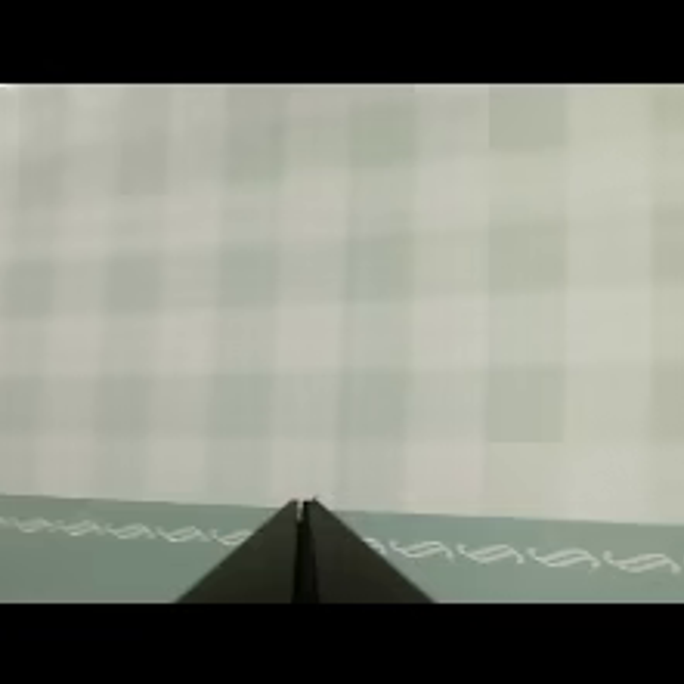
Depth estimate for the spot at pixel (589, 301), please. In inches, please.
14.9
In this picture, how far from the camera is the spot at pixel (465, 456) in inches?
15.1
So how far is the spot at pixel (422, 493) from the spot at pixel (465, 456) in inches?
1.2
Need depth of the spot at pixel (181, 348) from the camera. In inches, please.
17.1
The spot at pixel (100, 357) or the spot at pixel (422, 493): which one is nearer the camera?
spot at pixel (422, 493)
